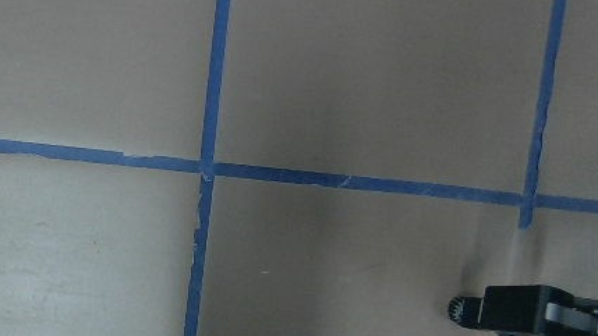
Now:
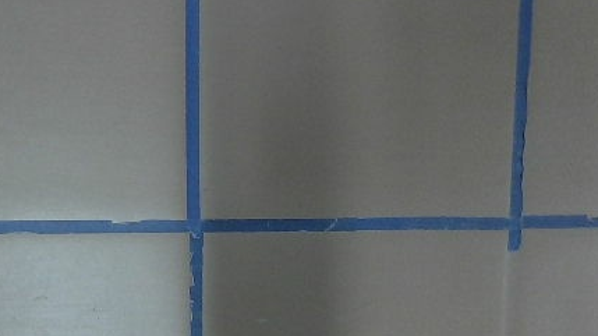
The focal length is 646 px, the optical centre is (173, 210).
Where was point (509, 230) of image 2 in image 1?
[521, 207]
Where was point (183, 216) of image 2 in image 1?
[196, 157]
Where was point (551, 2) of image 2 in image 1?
out of view
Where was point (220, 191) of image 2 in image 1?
[237, 135]
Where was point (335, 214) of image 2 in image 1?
[350, 171]
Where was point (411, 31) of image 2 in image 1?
out of view
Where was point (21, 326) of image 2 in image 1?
[18, 252]
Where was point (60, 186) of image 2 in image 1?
[75, 111]
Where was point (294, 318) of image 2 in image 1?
[297, 273]
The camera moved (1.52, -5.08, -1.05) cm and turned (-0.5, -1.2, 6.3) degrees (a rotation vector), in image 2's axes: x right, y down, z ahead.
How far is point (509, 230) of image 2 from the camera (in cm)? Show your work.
Same point in image 1: (521, 207)
Lens distortion: small
Without the rotation = (521, 207) rotated by (0.5, 1.2, -6.3) degrees = (536, 162)
Disparity in y = 162 − 230 = -68 px
Pixels from centre = 162 − 210 = -48 px
Depth = (focal length × move down − pixels from centre × move ahead) ÷ disparity = (646 × (-5.08) − (-48) × (-1.05)) ÷ (-68) = (-3281.68 − 50.4) ÷ (-68) = -3332.08 ÷ (-68) = 49.0 cm
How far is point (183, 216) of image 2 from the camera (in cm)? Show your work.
Same point in image 1: (196, 157)
Lens distortion: small
Without the rotation = (196, 157) rotated by (0.5, 1.2, -6.3) degrees = (203, 148)
Disparity in y = 148 − 216 = -68 px
Pixels from centre = 148 − 210 = -62 px
Depth = (focal length × move down − pixels from centre × move ahead) ÷ disparity = (646 × (-5.08) − (-62) × (-1.05)) ÷ (-68) = (-3281.68 − 65.1) ÷ (-68) = -3346.78 ÷ (-68) = 49.2 cm
